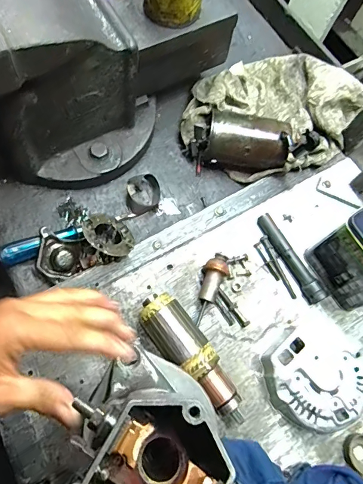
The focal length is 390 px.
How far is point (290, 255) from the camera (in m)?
0.500
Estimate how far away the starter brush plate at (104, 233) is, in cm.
51.3
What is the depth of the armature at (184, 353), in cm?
44.5
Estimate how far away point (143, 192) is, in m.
0.555
